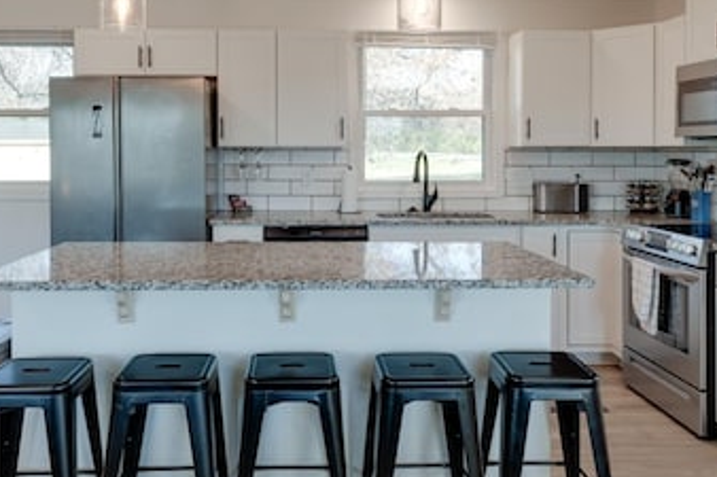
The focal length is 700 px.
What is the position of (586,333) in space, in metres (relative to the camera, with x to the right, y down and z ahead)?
(1.35, 0.55, 4.26)

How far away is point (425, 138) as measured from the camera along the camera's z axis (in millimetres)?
4750

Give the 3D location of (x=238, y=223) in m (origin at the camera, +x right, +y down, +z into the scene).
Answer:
(-0.70, -0.09, 4.06)

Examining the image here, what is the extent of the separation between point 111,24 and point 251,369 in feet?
4.37

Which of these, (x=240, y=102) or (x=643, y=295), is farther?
(x=240, y=102)

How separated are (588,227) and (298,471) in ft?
8.04

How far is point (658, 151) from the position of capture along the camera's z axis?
15.8ft

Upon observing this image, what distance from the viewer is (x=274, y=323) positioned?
2.46m

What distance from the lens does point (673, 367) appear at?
3418 millimetres

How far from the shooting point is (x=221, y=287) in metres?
2.16

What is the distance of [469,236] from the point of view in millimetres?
4151

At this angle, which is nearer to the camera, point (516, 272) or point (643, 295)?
point (516, 272)

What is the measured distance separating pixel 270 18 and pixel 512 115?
1724 mm

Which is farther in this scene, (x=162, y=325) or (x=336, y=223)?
(x=336, y=223)

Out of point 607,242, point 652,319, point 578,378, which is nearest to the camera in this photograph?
point 578,378

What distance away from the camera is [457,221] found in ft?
13.5

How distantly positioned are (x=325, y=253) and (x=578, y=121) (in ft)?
8.14

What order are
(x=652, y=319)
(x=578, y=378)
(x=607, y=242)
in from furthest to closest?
(x=607, y=242)
(x=652, y=319)
(x=578, y=378)

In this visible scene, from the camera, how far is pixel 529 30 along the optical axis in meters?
4.48

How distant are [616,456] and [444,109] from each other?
8.20 feet

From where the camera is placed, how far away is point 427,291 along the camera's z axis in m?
2.44

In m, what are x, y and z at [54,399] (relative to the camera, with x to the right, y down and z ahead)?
(-0.87, 0.46, 2.04)

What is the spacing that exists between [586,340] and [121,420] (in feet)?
9.80
